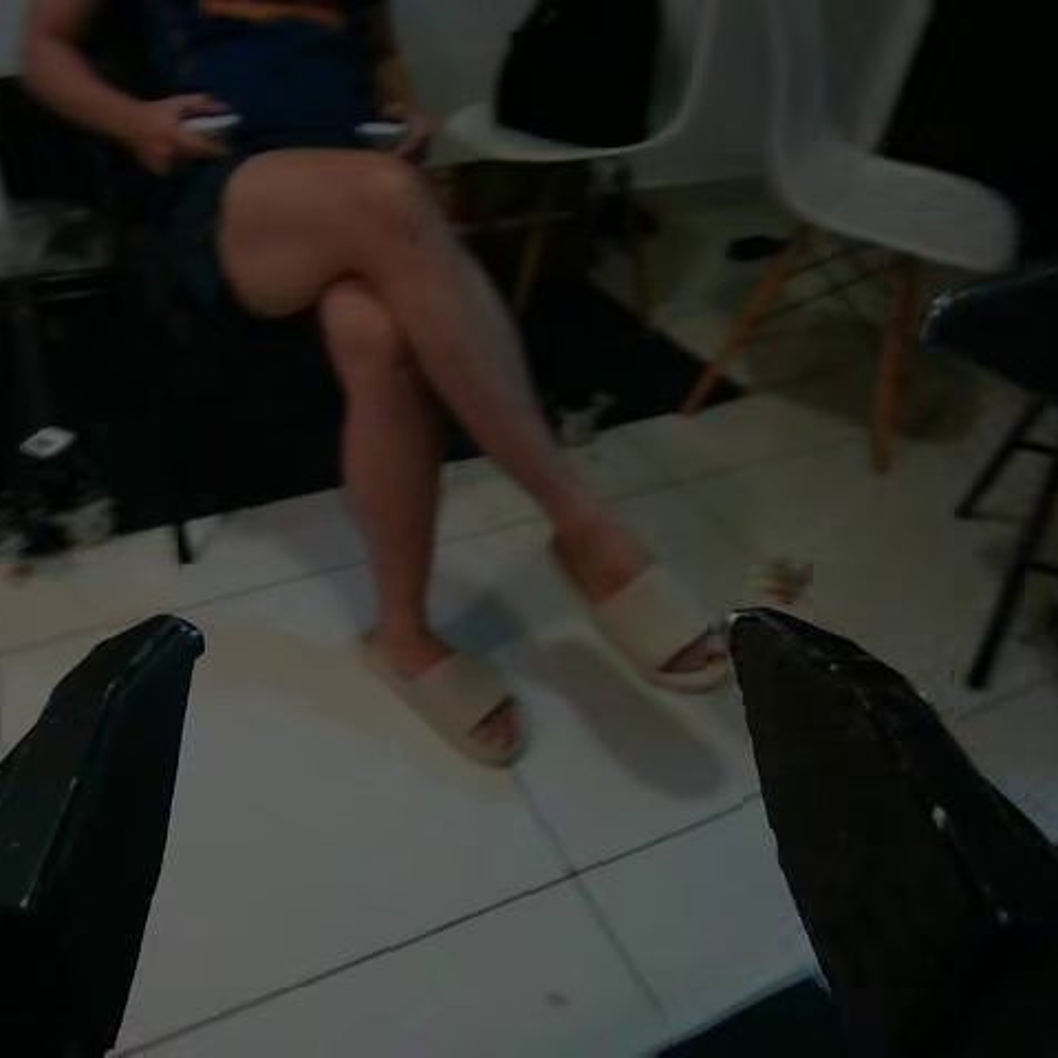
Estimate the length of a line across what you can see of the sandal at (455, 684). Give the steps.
Actual size ≈ 9.7 cm
Endpoints: (423, 720), (478, 661)
Size in pixels = sqrt((478 - 423)^2 + (720 - 661)^2) = 81 px
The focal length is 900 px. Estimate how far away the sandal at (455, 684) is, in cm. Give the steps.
Depth = focal length * actual size / size in pixels = 900 * 9.7 / 81 = 107.8 cm
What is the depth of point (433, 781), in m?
1.017
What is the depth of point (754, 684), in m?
0.104
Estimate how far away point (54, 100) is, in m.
1.110
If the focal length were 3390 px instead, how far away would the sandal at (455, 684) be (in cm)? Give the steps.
Depth = focal length * actual size / size in pixels = 3390 * 9.7 / 81 = 406.0 cm
